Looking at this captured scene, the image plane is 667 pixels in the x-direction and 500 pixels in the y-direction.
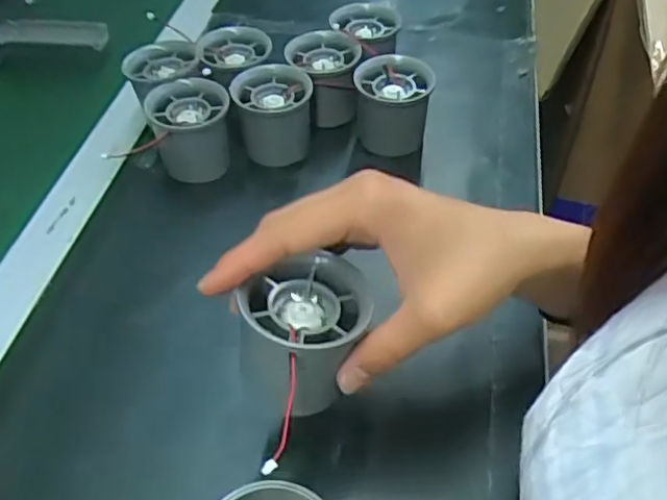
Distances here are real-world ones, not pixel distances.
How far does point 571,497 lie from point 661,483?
0.118ft

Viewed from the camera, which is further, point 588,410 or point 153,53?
point 153,53

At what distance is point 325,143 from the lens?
0.48m

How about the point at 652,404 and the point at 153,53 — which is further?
the point at 153,53

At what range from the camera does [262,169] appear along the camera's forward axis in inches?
18.06

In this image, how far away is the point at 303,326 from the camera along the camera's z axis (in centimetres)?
26.3

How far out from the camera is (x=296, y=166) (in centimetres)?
46.2

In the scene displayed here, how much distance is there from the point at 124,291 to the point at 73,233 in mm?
65

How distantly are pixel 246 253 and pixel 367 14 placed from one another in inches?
13.27

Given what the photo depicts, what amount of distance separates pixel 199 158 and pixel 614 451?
0.34m

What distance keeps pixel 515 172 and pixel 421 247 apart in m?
0.24

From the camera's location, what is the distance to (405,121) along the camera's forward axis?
0.45 metres

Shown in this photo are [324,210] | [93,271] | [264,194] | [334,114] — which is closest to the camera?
[324,210]

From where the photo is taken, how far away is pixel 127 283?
391mm

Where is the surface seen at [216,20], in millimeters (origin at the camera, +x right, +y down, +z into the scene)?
(-111, -217, 603)

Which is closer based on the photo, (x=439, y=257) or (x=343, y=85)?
(x=439, y=257)

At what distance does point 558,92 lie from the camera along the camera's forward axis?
0.51 metres

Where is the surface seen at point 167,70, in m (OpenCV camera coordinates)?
(-0.122, -0.132, 0.468)

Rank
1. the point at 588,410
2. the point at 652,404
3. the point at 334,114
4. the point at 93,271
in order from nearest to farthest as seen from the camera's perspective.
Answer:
the point at 652,404
the point at 588,410
the point at 93,271
the point at 334,114

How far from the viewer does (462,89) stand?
53.4cm

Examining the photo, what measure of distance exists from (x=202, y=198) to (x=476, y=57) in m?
0.29

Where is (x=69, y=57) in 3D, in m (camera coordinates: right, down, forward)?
(-0.224, -0.163, 0.541)

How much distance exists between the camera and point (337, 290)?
277mm
